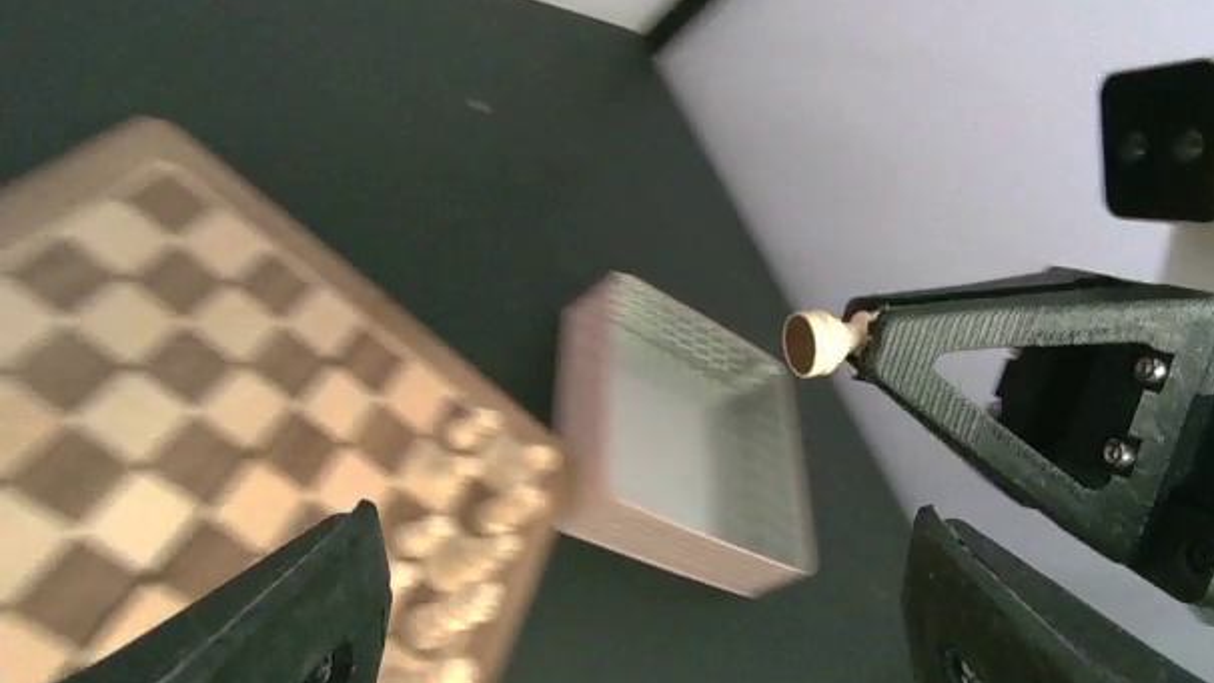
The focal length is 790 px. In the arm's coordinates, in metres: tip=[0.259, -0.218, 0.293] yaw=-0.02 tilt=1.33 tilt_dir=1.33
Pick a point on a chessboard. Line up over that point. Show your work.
Chessboard: at (215, 387)
Going straight down, the gripper lands: below the picture
Error right in the picture ≈ -0.026 m
Error up in the picture ≈ 0.161 m
Picture right, in the arm's axes = (cos(yaw), sin(yaw)) = (cos(-0.02), sin(-0.02)) = (1.000, -0.020)
Picture up, in the arm's axes = (-sin(yaw), cos(yaw)) = (0.020, 1.000)
Move = error right * picture right + error up * picture up = -0.026 * (1.000, -0.020) + 0.161 * (0.020, 1.000) = (-0.023, 0.162) m
Goal = tip + move = (0.259, -0.218) + (-0.023, 0.162) = (0.236, -0.056) m
Length of the move = sqrt((-0.023)^2 + 0.162^2) = 0.164 m
Lined up already (within 0.02 m)? 0.164 >= 0.02, so no
